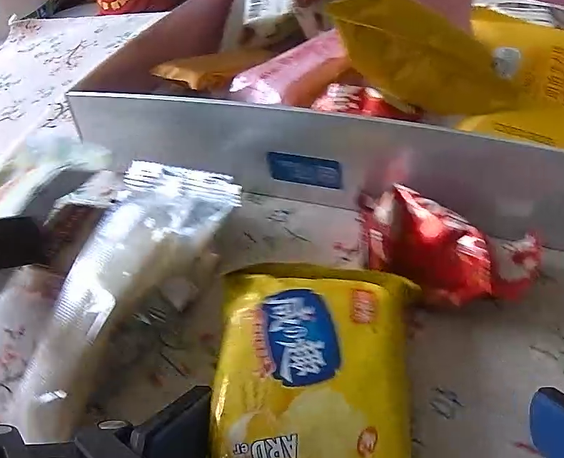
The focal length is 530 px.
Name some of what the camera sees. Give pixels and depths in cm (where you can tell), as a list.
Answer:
- red snack pack (445, 249): 16.0 cm
- clear wrapped pack (130, 277)
- yellow chip bag (312, 392): 12.7 cm
- box (352, 170): 20.0 cm

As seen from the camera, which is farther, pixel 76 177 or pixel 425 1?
pixel 425 1

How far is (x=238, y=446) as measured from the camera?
0.121m

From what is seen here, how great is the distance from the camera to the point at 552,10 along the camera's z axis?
9.79 inches

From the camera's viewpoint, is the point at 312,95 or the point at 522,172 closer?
the point at 522,172

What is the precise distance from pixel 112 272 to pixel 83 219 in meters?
0.040

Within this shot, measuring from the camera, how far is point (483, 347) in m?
0.160

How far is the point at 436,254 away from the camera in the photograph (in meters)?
0.161

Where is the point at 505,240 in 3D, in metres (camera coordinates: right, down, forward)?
(0.085, 0.004, 0.191)

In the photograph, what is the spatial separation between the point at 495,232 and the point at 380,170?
0.051 m

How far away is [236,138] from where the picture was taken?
0.213m

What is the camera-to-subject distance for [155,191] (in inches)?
7.39

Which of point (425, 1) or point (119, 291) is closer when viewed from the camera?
point (119, 291)

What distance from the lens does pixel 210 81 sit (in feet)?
0.860

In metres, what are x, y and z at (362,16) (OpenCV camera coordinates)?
(0.027, -0.078, 0.181)

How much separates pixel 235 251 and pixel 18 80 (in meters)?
0.323

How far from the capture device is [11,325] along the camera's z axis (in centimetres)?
20.4

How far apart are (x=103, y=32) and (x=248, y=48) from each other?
0.195 metres
